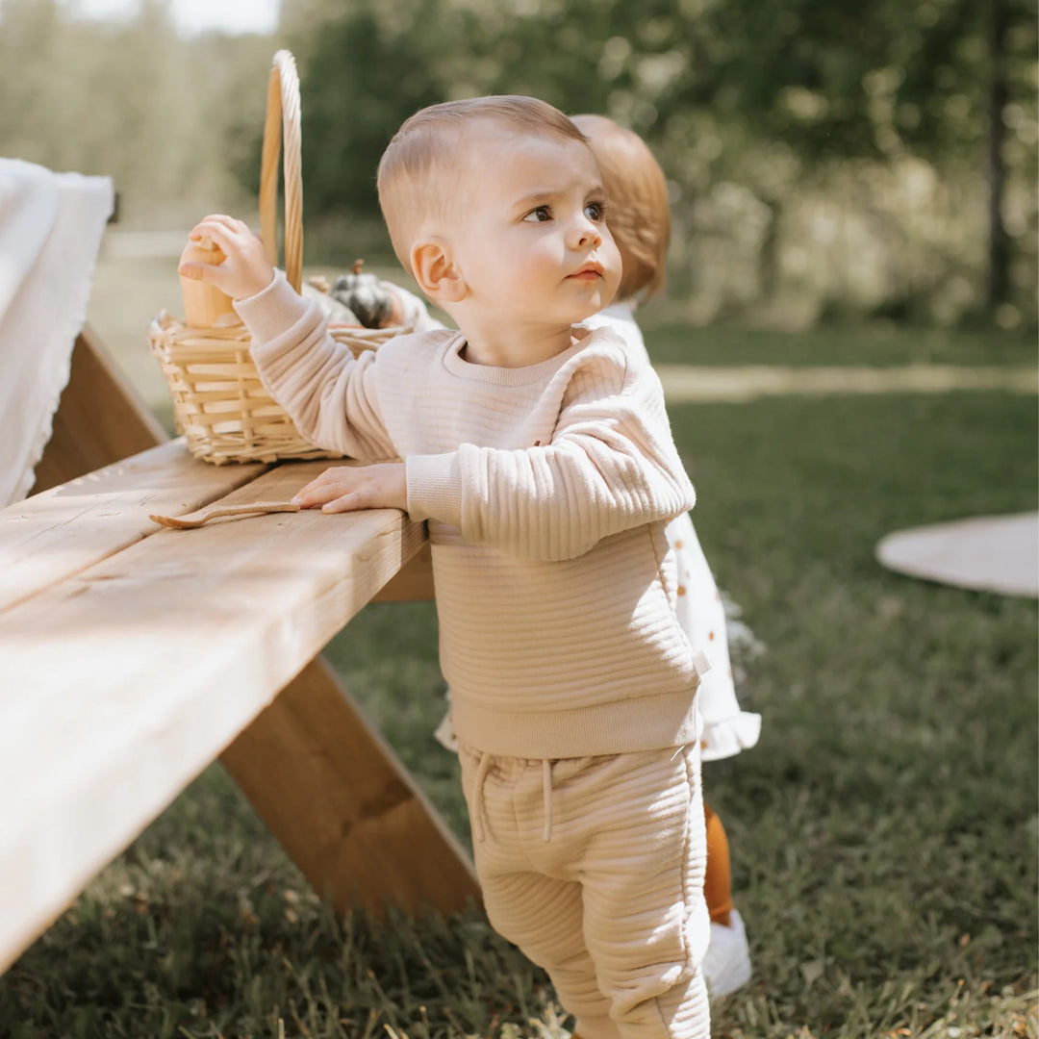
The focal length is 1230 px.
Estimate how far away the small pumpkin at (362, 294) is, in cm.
172.3
